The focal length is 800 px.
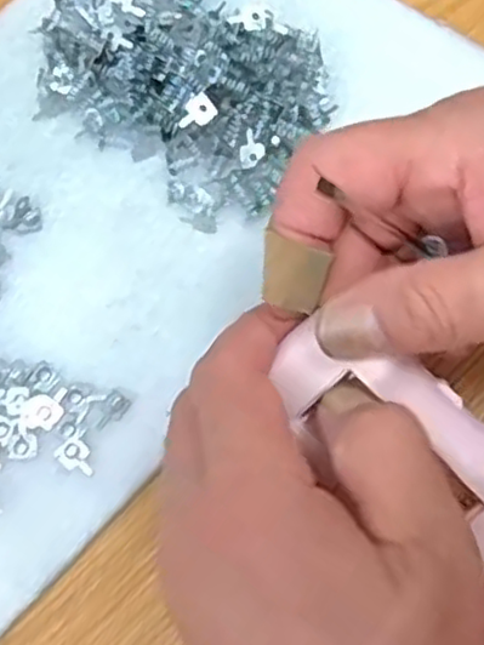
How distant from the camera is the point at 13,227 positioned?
31.0 cm

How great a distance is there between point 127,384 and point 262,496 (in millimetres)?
107

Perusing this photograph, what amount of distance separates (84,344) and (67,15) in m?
0.135

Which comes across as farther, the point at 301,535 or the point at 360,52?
the point at 360,52

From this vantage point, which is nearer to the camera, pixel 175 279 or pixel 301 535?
pixel 301 535

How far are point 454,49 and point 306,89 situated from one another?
0.219ft

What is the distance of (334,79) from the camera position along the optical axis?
322 millimetres

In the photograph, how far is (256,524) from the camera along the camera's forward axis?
0.627ft

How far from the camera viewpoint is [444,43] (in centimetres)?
32.2

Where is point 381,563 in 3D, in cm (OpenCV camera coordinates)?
(3.2, 5.5, 18.8)

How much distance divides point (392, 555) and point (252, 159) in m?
0.164

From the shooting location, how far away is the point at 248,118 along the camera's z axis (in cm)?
30.3

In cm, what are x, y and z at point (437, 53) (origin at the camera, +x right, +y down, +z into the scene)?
(8.0, -11.0, 32.1)

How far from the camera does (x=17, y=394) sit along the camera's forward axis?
28.9 cm

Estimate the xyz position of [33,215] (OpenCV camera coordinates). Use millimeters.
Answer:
(-81, -42, 311)

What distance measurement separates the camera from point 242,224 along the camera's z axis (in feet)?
0.981

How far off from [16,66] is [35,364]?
0.131m

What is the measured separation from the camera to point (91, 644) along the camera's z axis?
272 millimetres

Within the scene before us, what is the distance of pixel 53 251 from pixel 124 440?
7.9 centimetres

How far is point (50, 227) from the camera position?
12.21 inches
